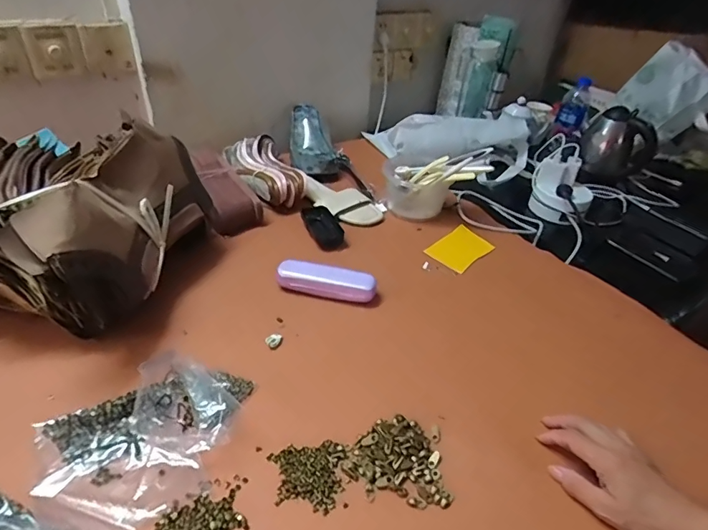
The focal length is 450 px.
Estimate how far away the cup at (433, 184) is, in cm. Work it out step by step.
Edges: (385, 179), (493, 169)
True size ≈ 19.2 cm
Size in the image = √((493 - 385)² + (179 - 169)²) = 108 px
Depth = focal length × true size / size in the image = 450 × 19.2 / 108 = 80.0 cm
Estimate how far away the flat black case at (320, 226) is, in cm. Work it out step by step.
Edges: (312, 206), (336, 249)
True size ≈ 8.7 cm
Size in the image = √((336 - 312)² + (249 - 206)²) = 49 px
Depth = focal length × true size / size in the image = 450 × 8.7 / 49 = 79.9 cm
